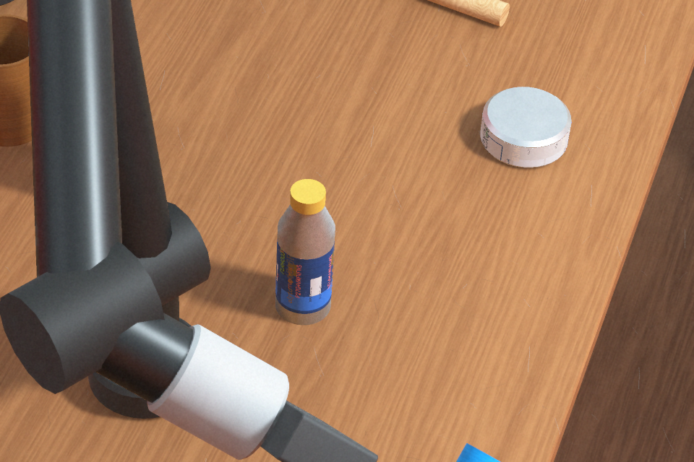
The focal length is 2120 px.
the can @ x=525, y=127 depth estimate - 2.01 metres
the bottle @ x=305, y=255 camera range - 1.81 metres
the spot at x=118, y=124 depth - 1.61 metres
the spot at x=575, y=383 observed depth - 1.84 metres
the spot at x=302, y=442 distance from viewpoint - 1.39 metres
